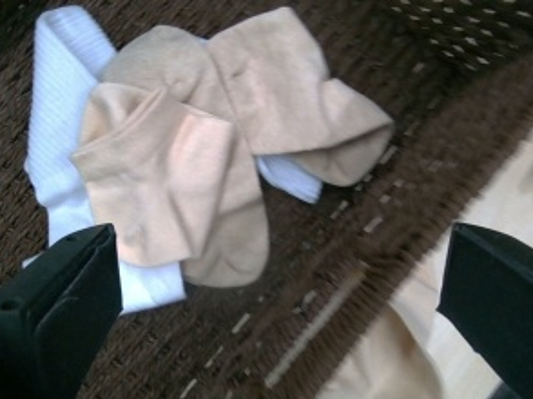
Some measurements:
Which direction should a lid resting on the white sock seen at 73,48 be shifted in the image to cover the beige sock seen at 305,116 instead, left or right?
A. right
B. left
A.
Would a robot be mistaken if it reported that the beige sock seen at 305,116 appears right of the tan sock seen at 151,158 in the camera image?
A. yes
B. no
B.
